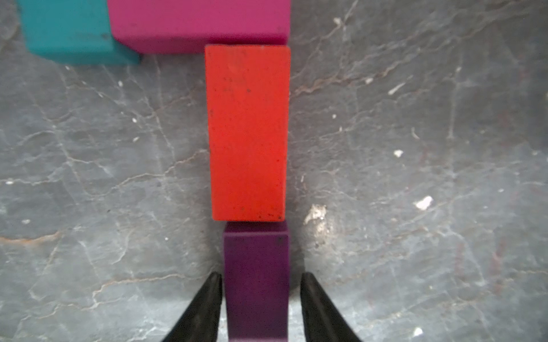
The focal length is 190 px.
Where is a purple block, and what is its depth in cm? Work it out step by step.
Location: (257, 254)
Edges: (224, 282), (289, 281)
Size in the image = √((289 − 224)² + (282 − 281)²) = 65 px
True size ≈ 2.7 cm
Distance from the camera = focal length × true size / size in the image = 190 × 2.7 / 65 = 7.9 cm
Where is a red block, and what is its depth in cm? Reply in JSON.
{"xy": [247, 133], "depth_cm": 7.0}
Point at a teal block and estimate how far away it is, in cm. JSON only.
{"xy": [68, 29], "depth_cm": 6.4}
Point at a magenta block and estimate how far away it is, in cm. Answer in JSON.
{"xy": [198, 21], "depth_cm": 6.3}
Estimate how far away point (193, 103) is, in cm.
8.2
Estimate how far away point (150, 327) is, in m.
0.106
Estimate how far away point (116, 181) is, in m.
0.089
